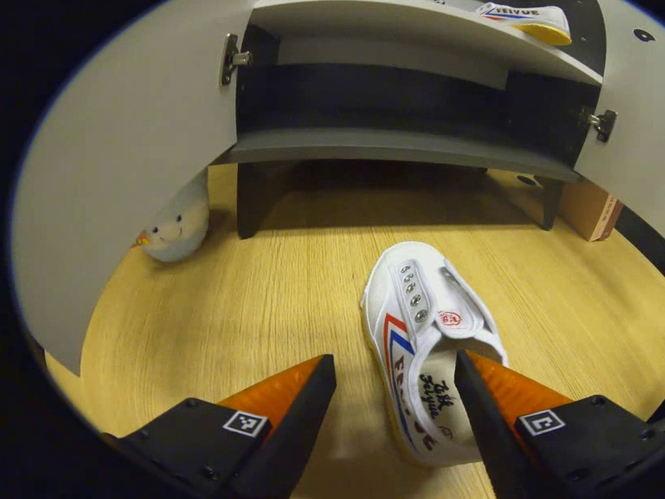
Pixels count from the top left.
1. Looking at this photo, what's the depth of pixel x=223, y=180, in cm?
45.9
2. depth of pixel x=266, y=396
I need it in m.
0.102
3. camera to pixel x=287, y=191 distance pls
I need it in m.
0.415
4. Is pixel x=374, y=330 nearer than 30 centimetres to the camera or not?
yes
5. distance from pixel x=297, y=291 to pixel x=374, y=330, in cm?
10.2
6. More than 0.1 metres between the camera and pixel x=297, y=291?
yes
